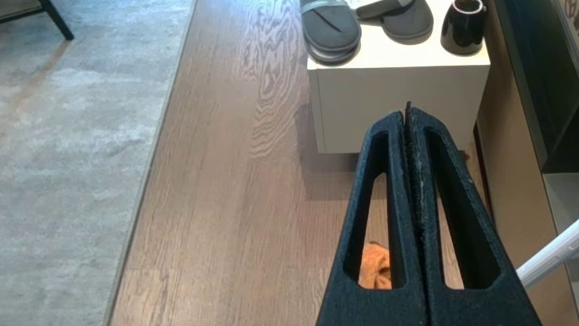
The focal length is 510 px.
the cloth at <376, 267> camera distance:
1129 mm
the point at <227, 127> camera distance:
1509 mm
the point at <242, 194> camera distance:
1371 mm
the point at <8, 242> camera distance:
1371 mm
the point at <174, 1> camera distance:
1880 mm
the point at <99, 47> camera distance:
1771 mm
